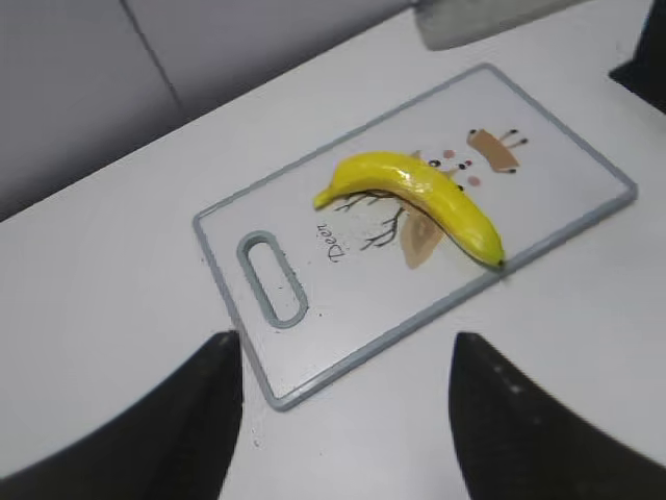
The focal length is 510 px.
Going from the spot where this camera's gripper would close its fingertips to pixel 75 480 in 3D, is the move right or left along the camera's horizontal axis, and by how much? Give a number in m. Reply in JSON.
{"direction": "left", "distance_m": 0.034}

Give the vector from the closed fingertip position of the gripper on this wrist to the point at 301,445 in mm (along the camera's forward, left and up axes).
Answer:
(274, 29, -129)

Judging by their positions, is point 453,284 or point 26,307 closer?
point 453,284

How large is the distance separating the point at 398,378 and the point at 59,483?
1.193 ft

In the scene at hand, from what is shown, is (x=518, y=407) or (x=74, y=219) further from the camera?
(x=74, y=219)

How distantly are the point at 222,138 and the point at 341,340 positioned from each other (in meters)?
0.289

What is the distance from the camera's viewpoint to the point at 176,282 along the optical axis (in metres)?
0.494

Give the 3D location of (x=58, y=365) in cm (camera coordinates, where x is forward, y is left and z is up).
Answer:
(47.3, 25.4, -12.0)

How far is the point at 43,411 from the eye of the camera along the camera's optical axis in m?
0.452

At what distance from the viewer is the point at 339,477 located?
0.377 metres

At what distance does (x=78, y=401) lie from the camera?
450mm

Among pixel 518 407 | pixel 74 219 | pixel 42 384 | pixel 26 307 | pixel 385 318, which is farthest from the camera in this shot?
pixel 74 219

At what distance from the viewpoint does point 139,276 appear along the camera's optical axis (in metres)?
0.506

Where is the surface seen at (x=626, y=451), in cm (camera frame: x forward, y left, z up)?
(7.4, -4.2, -3.1)

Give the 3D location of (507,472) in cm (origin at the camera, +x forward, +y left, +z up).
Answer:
(8.4, -2.8, -3.9)

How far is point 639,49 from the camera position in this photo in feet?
1.624

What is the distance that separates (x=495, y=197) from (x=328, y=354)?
0.685ft

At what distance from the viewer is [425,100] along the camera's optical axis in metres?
0.552

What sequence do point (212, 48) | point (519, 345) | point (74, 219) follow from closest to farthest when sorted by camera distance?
point (519, 345) < point (74, 219) < point (212, 48)

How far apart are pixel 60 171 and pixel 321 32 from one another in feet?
1.193

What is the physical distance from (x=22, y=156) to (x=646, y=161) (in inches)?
25.60

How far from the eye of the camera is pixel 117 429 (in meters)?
0.077

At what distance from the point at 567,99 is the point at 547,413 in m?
0.505

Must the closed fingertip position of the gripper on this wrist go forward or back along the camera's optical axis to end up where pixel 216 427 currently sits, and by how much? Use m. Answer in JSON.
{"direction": "back", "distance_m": 0.025}

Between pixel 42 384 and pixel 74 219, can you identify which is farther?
pixel 74 219

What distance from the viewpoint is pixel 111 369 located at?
1.508ft

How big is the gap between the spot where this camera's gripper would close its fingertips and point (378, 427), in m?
0.295
